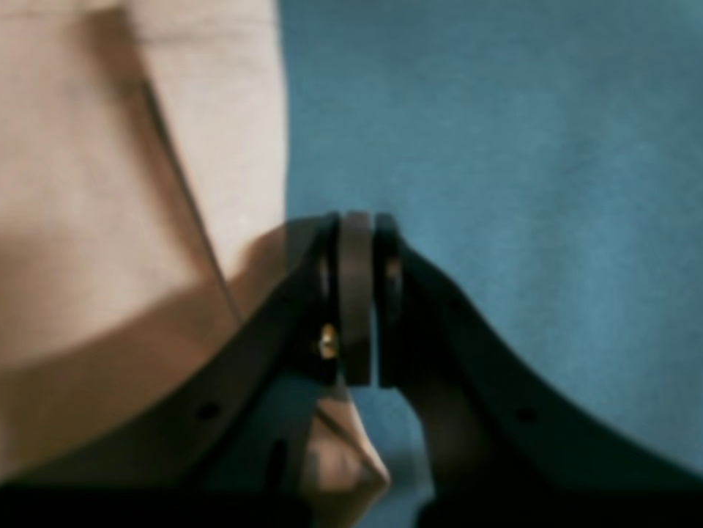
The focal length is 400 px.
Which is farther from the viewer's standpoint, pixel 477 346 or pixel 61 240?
pixel 61 240

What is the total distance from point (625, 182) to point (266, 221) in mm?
110

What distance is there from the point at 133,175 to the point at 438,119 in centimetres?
8.8

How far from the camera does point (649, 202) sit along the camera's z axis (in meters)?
0.122

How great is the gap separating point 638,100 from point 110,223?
0.524ft

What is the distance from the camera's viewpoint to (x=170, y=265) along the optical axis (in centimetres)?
11.4

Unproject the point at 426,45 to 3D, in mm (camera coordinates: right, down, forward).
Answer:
(22, -64, 116)

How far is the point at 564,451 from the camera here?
0.050 m

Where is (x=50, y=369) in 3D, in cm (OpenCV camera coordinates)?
(-8.4, 2.9, 11.4)

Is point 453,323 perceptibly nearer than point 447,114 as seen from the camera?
Yes

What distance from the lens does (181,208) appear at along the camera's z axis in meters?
0.113

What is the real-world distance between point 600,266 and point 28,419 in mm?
174

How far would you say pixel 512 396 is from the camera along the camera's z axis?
6.0 cm

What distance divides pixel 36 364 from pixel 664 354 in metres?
0.188

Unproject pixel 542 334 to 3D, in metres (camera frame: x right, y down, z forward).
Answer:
(0.060, 0.022, 0.123)

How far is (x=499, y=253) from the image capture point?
121 millimetres

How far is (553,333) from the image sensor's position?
12.3 cm

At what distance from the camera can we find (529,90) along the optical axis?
11.9 cm

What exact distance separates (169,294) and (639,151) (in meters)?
0.147

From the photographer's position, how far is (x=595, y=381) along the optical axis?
0.124 m
